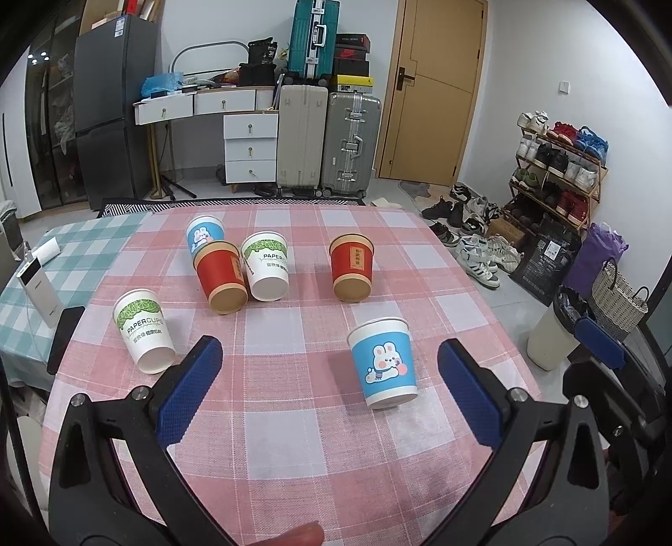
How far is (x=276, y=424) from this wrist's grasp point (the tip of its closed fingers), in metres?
0.17

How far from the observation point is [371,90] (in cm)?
149.7

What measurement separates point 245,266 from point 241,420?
212mm

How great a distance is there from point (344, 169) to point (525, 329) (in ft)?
4.80

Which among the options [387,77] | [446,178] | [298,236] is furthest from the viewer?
[446,178]

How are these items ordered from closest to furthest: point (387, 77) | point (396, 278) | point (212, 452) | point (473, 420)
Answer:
point (473, 420) → point (212, 452) → point (396, 278) → point (387, 77)

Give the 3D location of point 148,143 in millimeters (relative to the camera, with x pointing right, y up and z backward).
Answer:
(-1364, 916, -1436)

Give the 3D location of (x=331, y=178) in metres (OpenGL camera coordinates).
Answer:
(0.015, 0.589, -1.712)

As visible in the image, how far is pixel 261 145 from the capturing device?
149.9cm

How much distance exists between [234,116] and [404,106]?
58.00 inches

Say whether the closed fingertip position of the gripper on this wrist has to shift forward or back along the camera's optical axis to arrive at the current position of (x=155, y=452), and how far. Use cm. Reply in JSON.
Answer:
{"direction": "back", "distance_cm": 9.0}

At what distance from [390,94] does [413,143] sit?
52.5 cm

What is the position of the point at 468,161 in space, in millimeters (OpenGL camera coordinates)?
(1492, 1109, -2327)

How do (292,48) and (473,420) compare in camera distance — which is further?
(292,48)

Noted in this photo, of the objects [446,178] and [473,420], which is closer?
[473,420]

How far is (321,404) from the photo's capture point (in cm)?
24.9

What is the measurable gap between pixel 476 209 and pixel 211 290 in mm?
2188

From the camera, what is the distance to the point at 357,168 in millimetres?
1675

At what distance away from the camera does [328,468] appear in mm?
191

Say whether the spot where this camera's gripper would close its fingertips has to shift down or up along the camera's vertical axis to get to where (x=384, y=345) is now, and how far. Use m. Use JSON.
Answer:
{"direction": "down", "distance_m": 0.046}

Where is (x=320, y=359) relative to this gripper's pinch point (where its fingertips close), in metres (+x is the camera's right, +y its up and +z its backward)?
(-0.011, -0.079, -0.165)

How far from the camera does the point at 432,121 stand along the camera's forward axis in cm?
204.7

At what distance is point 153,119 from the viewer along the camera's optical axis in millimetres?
1160

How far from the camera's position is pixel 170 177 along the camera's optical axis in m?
1.81

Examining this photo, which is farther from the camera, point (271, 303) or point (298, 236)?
point (298, 236)

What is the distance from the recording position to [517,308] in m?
1.08
